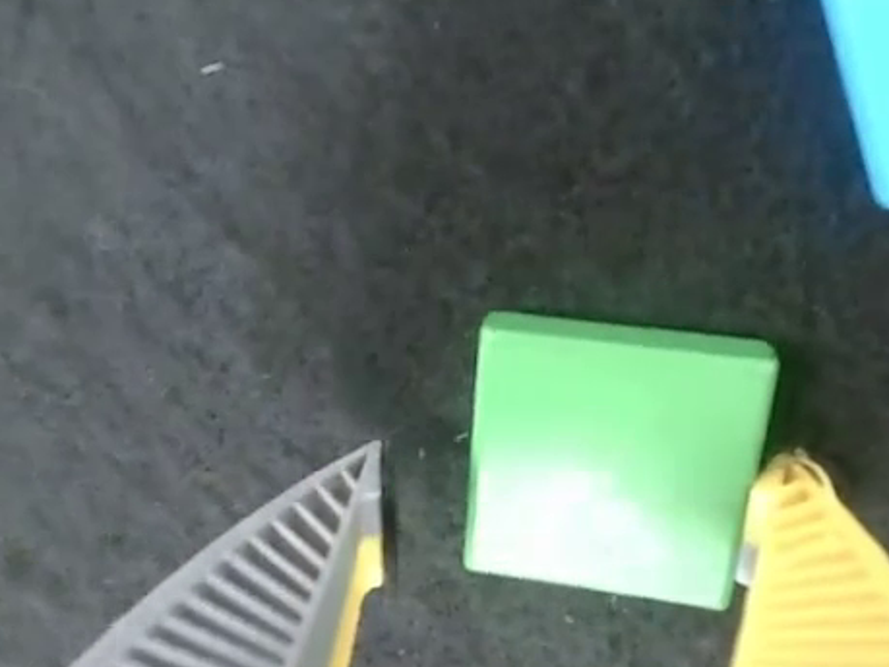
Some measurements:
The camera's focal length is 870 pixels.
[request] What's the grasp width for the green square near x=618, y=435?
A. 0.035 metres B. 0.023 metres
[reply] A
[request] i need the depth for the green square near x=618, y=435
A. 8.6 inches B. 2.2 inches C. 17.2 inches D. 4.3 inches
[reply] D
